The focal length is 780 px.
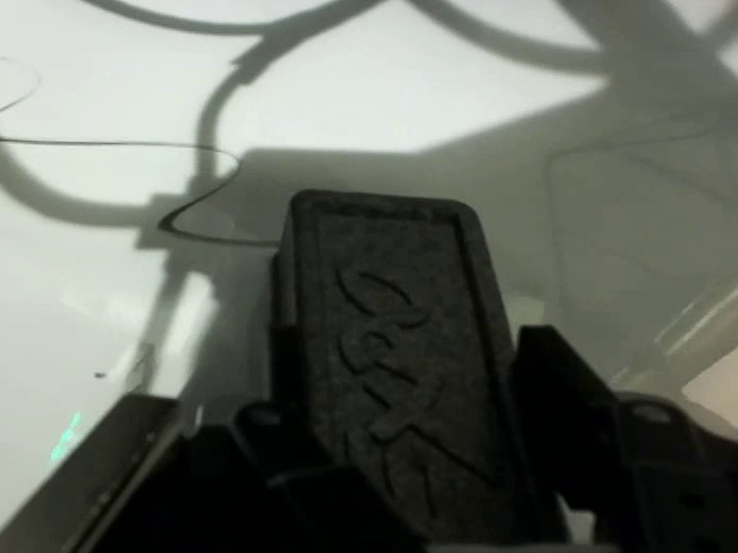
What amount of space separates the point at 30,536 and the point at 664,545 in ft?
0.245

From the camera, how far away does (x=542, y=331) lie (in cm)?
16.4

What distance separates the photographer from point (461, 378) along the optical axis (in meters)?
0.163

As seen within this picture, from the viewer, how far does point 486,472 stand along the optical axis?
0.485 feet

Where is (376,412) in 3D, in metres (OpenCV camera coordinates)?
(0.001, 0.027, 0.154)

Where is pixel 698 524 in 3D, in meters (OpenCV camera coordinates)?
(0.039, 0.030, 0.097)

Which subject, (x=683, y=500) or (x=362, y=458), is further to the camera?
(x=362, y=458)

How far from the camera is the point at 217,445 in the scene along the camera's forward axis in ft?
0.398

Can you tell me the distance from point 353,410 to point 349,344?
1.5 cm

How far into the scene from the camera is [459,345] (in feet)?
0.555

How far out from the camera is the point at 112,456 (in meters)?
0.107

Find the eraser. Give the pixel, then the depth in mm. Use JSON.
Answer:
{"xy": [397, 342], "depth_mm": 166}

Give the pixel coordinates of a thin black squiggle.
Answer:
(100, 141)

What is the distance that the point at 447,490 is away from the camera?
0.144 meters

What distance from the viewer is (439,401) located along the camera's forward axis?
0.518ft

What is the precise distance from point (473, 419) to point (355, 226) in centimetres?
5.4

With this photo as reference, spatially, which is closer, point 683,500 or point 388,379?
point 683,500

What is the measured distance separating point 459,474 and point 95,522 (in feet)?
0.243
